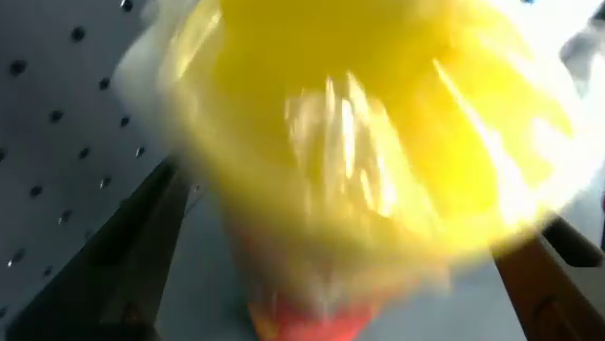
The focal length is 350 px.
Pixel 6,109 — depth (millimeters)? Roughly is fine. roughly 132 millimeters
Pixel 75,231 — depth (millimeters)? Roughly is fine. roughly 187 millimeters
Pixel 25,114 — depth (millimeters)? Roughly is fine. roughly 138 millimeters
Pixel 14,75 — depth (millimeters)? Roughly is fine. roughly 128 millimeters
Pixel 245,332 — depth (millimeters)? Roughly is fine. roughly 228 millimeters
